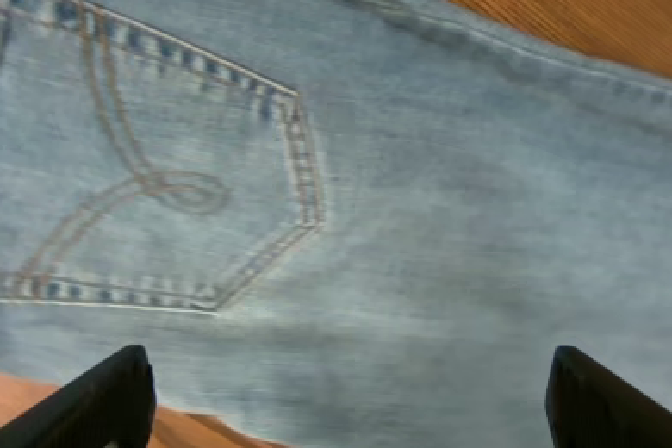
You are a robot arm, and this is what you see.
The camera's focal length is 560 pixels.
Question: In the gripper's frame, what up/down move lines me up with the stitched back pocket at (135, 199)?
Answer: down: 5.2 centimeters

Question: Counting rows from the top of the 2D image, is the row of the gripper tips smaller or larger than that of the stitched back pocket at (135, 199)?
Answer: larger

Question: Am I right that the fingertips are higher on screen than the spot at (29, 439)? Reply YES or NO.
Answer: YES

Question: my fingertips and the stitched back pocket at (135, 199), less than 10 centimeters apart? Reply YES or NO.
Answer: NO

